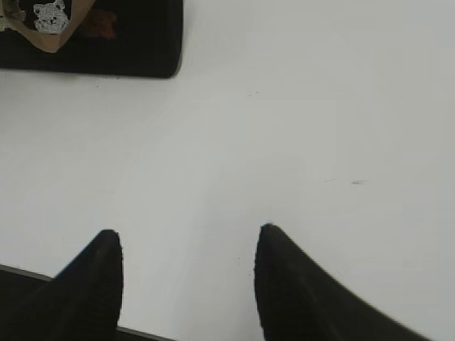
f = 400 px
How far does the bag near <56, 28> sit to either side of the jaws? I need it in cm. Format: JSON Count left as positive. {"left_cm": 13}
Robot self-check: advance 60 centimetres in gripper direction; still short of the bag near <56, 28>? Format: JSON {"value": false}
